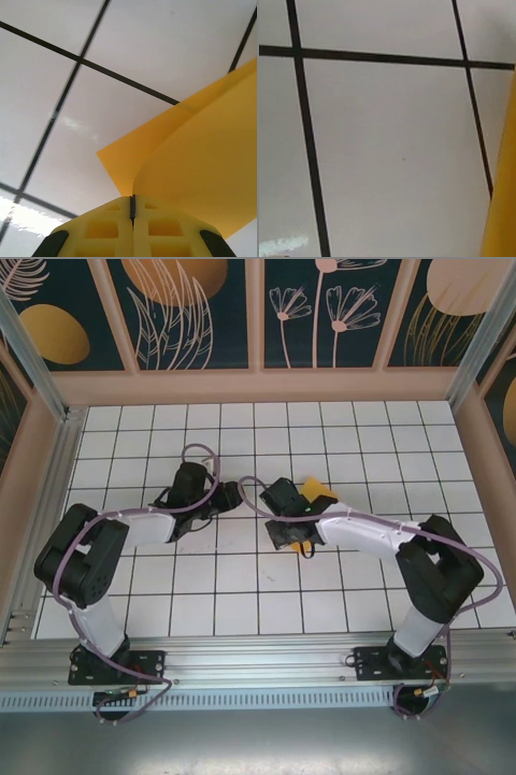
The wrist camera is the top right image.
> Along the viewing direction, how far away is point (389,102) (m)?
0.206 meters.
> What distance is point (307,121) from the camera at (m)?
0.177 meters.
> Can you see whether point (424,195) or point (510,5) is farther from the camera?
Point (510,5).
